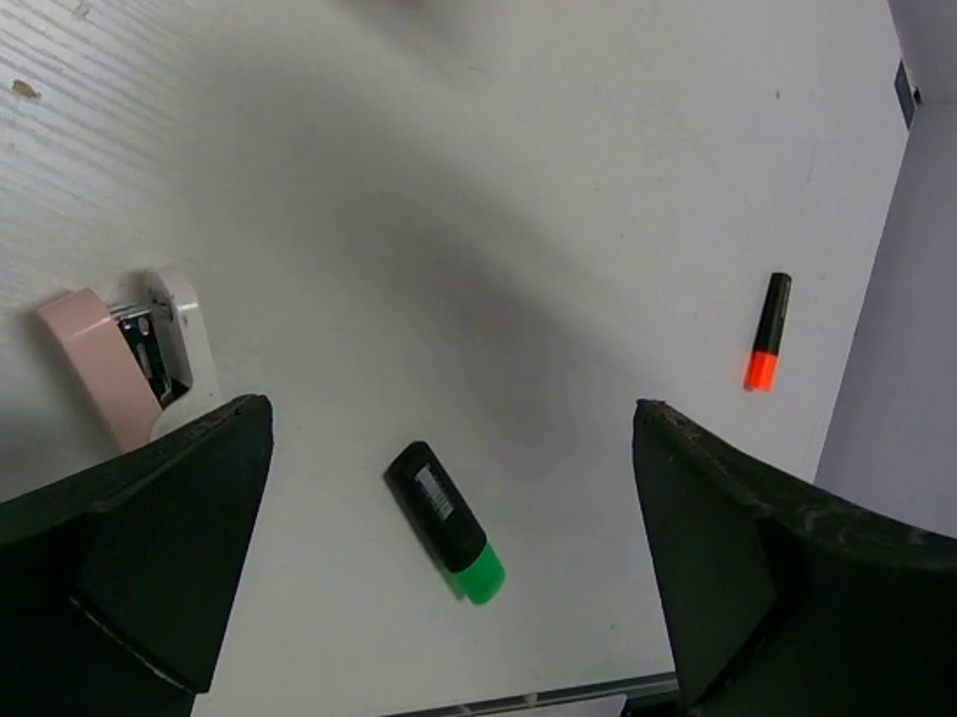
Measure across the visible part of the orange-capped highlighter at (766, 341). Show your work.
Physical span ≈ 10.6 cm
Edges: (757, 391), (781, 273)
Apparent span = √((781 - 757)² + (391 - 273)²) = 120 px
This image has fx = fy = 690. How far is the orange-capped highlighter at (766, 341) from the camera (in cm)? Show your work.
Distance = focal length · physical span / apparent span = 690 · 10.6 / 120 = 61.0 cm
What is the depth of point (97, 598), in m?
0.083
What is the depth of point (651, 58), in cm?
41.3
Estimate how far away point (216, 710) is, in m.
0.275
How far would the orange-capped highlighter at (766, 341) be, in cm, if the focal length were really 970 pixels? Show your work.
Distance = focal length · physical span / apparent span = 970 · 10.6 / 120 = 85.7 cm
